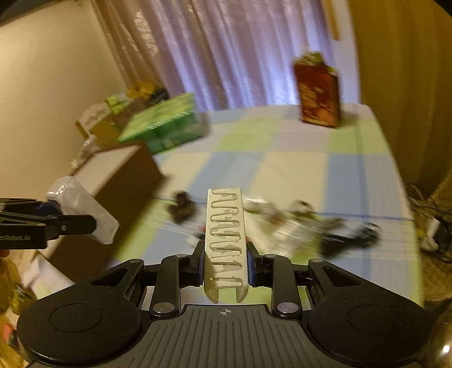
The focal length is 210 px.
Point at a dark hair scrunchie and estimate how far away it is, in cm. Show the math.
Location: (180, 209)
Opposite edges: (173, 194), (187, 219)
Size in pixels = √((187 − 173)² + (219 − 194)²) = 29 px
Actual size ≈ 5.8 cm
Distance = focal length × actual size / size in pixels = 210 × 5.8 / 29 = 42.0 cm
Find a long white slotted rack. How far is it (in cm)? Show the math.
Location: (226, 241)
Opposite edges: (204, 246), (246, 244)
Size in pixels = √((246 − 204)² + (246 − 244)²) = 42 px
Actual size ≈ 2.5 cm
Distance = focal length × actual size / size in pixels = 210 × 2.5 / 42 = 12.5 cm
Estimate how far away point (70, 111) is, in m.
1.408
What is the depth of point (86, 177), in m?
0.541
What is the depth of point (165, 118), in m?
0.617
